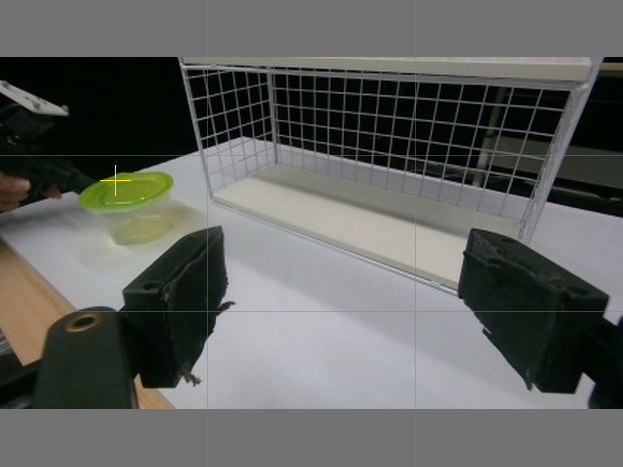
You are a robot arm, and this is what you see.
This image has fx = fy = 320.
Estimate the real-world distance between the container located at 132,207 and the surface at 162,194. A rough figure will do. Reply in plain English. The distance is about 36 mm.
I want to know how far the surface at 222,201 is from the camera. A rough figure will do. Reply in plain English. 469 mm, roughly.
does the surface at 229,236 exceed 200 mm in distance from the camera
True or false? True.
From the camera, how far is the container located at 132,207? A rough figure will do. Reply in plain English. Somewhere near 354 mm.
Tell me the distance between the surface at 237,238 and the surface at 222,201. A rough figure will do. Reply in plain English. ~91 mm
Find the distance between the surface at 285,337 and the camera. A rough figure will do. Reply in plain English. The camera is 271 mm from the surface at 285,337.
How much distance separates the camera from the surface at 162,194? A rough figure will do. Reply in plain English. 376 mm, roughly.
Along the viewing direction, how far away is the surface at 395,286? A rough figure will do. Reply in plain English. The surface at 395,286 sits about 321 mm away.
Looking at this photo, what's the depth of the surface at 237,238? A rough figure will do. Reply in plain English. It's 405 mm away.
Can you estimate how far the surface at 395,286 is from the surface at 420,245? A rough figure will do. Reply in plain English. Straight line: 65 mm.
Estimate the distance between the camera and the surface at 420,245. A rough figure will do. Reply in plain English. Approximately 356 mm.
